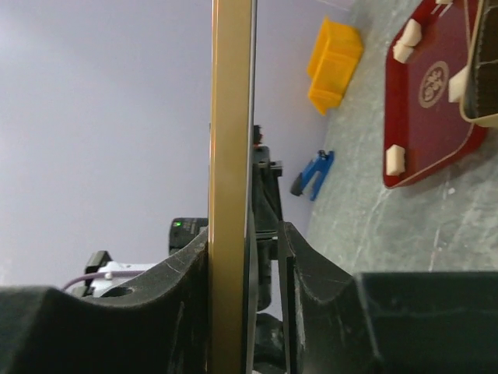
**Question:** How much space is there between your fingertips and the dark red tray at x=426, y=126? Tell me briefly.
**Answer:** From the end effector fingertips to the dark red tray at x=426, y=126 it is 33.5cm.

